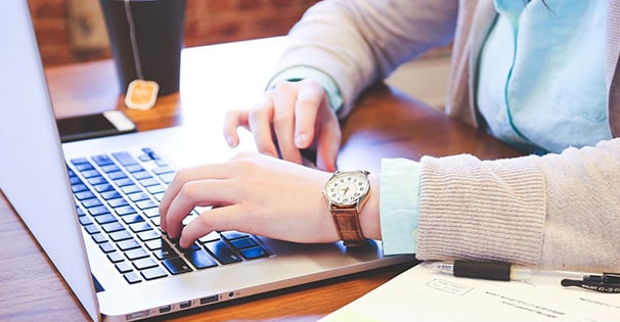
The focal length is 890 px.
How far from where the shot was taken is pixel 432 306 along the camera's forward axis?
710 millimetres

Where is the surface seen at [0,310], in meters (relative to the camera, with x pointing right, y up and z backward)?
(-0.26, -0.12, -0.74)

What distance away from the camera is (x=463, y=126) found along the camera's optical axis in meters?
1.16

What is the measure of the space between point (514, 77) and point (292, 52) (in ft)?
1.03

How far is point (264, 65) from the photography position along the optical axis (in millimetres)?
1382

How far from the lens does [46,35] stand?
2330 millimetres

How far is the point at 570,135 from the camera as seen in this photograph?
3.40 feet

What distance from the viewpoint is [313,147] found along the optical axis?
1071 mm

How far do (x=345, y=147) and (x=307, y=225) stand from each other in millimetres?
302

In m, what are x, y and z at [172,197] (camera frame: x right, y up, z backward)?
(-0.13, -0.03, -0.84)

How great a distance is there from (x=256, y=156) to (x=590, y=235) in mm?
324

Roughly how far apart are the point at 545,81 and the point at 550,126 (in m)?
0.06

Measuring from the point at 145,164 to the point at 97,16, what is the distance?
148 cm

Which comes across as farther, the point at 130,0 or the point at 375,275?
the point at 130,0

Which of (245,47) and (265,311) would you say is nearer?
(265,311)

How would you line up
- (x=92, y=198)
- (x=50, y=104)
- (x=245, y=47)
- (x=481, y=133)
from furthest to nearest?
(x=245, y=47) → (x=481, y=133) → (x=92, y=198) → (x=50, y=104)

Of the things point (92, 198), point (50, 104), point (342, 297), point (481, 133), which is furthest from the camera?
point (481, 133)

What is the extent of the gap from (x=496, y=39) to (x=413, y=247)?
49 cm

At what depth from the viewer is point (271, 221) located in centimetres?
80

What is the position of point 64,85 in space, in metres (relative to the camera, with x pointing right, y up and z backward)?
(-0.37, 0.11, -1.33)

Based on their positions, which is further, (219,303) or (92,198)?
(92,198)

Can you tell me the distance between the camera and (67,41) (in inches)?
93.0

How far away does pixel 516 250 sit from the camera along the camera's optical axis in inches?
29.8
